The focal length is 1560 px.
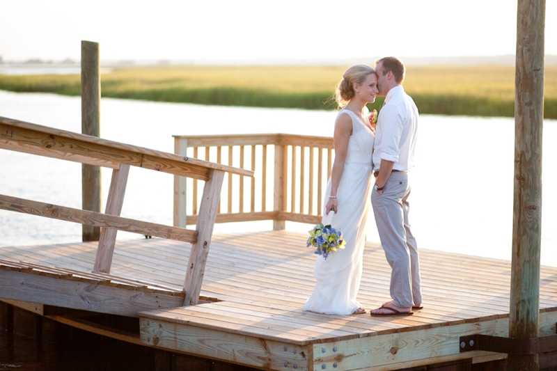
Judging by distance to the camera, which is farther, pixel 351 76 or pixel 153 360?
pixel 153 360

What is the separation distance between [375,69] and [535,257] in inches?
60.9

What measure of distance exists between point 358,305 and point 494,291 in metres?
1.93

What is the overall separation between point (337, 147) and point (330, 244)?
25.3 inches

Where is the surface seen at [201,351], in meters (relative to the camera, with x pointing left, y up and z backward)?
(0.48, -1.03, -9.63)

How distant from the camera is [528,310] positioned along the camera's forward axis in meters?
9.83

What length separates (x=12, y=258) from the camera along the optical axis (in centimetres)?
1392

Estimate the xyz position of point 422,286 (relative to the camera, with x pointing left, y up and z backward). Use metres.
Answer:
(-1.12, -0.78, -12.10)

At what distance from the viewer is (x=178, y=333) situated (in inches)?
385

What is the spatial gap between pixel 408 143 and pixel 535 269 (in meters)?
1.14

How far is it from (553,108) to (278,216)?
4973 cm

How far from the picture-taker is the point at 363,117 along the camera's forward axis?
10.1 m

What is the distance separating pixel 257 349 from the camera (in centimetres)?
911

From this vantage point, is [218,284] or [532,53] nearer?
[532,53]

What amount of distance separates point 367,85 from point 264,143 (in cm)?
747

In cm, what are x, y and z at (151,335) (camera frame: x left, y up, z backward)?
(82, -97, -1005)

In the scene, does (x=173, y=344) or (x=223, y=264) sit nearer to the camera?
(x=173, y=344)

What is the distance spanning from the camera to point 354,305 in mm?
10195

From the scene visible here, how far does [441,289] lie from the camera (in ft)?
38.9

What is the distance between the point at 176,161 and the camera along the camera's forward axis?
9.87 metres

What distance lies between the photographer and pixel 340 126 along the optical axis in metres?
9.81
